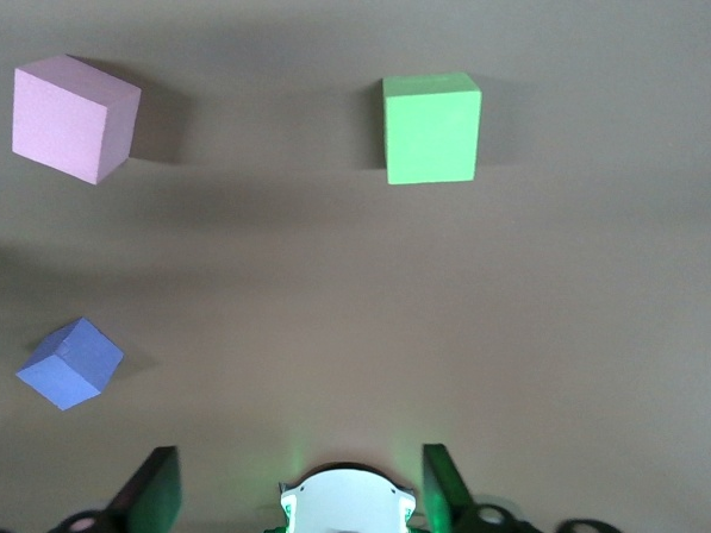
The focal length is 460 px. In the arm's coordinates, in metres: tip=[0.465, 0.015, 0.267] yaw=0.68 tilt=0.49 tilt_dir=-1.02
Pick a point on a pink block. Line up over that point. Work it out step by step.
Pink block: pixel (75, 118)
Spot straight below the gripper: (337, 177)
Gap right in the picture ~ -0.174 m
Gap up in the picture ~ 0.063 m
Picture right, in the arm's axes = (cos(yaw), sin(yaw)) = (cos(0.68), sin(0.68)) = (0.778, 0.629)
Picture up, in the arm's axes = (-sin(yaw), cos(yaw)) = (-0.629, 0.778)
Move = gap right * picture right + gap up * picture up = -0.174 * (0.778, 0.629) + 0.063 * (-0.629, 0.778) = (-0.175, -0.060) m
Goal = tip + move = (0.465, 0.015) + (-0.175, -0.060) = (0.290, -0.045) m
Length of the move = sqrt((-0.175)**2 + (-0.060)**2) = 0.185 m
Lined up already (within 0.02 m)? 0.185 >= 0.02, so no
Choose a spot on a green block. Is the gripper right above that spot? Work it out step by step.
Green block: pixel (431, 127)
Spot straight below the gripper: (337, 177)
Gap right in the picture ~ 0.065 m
Gap up in the picture ~ 0.058 m
Picture right, in the arm's axes = (cos(yaw), sin(yaw)) = (cos(0.68), sin(0.68)) = (0.778, 0.629)
Picture up, in the arm's axes = (-sin(yaw), cos(yaw)) = (-0.629, 0.778)
Move = gap right * picture right + gap up * picture up = 0.065 * (0.778, 0.629) + 0.058 * (-0.629, 0.778) = (0.014, 0.086) m
Goal = tip + move = (0.465, 0.015) + (0.014, 0.086) = (0.479, 0.101) m
Length of the move = sqrt(0.014**2 + 0.086**2) = 0.087 m
Lined up (within 0.02 m)? 0.087 >= 0.02, so no
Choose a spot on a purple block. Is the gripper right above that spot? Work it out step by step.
Purple block: pixel (70, 364)
Spot straight below the gripper: (337, 177)
Gap right in the picture ~ -0.260 m
Gap up in the picture ~ -0.173 m
Picture right, in the arm's axes = (cos(yaw), sin(yaw)) = (cos(0.68), sin(0.68)) = (0.778, 0.629)
Picture up, in the arm's axes = (-sin(yaw), cos(yaw)) = (-0.629, 0.778)
Move = gap right * picture right + gap up * picture up = -0.260 * (0.778, 0.629) + (-0.173) * (-0.629, 0.778) = (-0.093, -0.298) m
Goal = tip + move = (0.465, 0.015) + (-0.093, -0.298) = (0.372, -0.283) m
Length of the move = sqrt((-0.093)**2 + (-0.298)**2) = 0.312 m
Lined up (within 0.02 m)? 0.312 >= 0.02, so no
